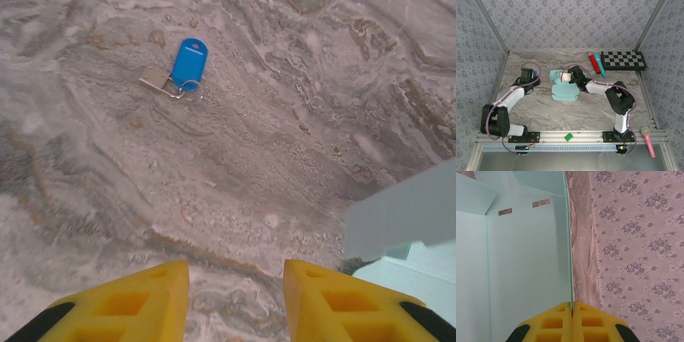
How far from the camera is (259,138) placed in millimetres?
222

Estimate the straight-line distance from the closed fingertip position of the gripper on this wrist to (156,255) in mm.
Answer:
106

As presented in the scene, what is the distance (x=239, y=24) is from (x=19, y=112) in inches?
7.18

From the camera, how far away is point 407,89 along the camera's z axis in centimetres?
27.6

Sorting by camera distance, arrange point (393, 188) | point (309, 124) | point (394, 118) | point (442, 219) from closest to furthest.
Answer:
point (442, 219), point (393, 188), point (309, 124), point (394, 118)

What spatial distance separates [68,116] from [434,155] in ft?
1.037

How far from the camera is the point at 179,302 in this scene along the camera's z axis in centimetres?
8.1

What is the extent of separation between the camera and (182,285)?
8.3cm

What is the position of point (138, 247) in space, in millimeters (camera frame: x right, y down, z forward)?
(-61, 49, 182)

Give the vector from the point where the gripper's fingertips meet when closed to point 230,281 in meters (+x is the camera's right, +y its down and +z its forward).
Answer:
(-0.002, 0.040, 0.099)

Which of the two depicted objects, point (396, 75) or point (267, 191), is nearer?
point (267, 191)

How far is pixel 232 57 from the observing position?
0.763ft

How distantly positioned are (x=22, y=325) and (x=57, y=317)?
14.1cm

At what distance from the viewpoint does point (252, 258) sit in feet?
0.653

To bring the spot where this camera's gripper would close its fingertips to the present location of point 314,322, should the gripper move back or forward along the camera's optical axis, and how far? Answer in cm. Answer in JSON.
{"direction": "back", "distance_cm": 3.2}

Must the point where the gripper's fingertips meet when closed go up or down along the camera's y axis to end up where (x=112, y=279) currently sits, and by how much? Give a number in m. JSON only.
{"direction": "down", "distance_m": 0.032}

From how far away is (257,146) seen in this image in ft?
0.721

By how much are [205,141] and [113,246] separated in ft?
0.313

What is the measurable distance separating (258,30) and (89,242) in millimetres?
216

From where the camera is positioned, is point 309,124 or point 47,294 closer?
point 47,294

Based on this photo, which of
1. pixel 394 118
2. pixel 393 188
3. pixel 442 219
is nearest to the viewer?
pixel 442 219

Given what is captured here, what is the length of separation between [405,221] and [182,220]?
13.9 cm

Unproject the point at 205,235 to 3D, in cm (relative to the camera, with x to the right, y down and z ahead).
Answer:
(-1.8, 4.4, 19.4)

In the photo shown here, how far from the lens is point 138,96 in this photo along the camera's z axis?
0.673 ft

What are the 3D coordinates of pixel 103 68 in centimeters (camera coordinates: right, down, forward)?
(-9.4, -7.6, 20.3)

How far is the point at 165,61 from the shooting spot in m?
0.217

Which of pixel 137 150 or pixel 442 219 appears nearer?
pixel 442 219
